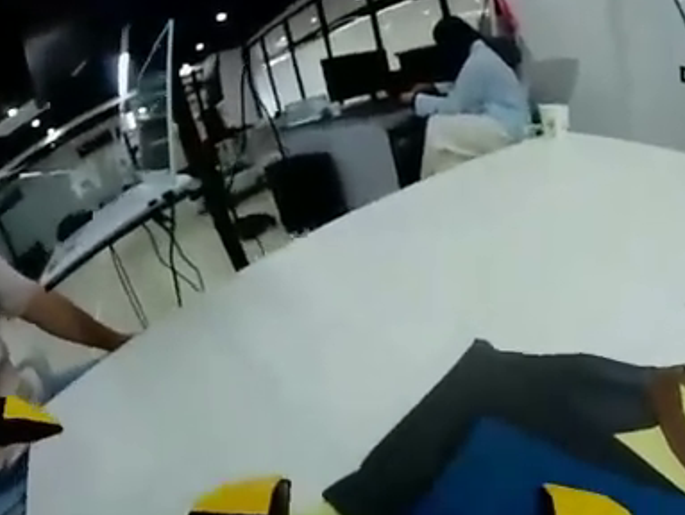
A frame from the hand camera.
So how far away from us is pixel (542, 43) in this picture?

184cm

What depth would a depth sensor at the camera report for pixel (417, 213)?

50cm

Can you tell how far pixel (596, 92) is from the camera?

173cm

Would you say pixel (641, 458) lies more than 6cm from where the camera is?

yes

What is the depth value of pixel (247, 172)?

427cm

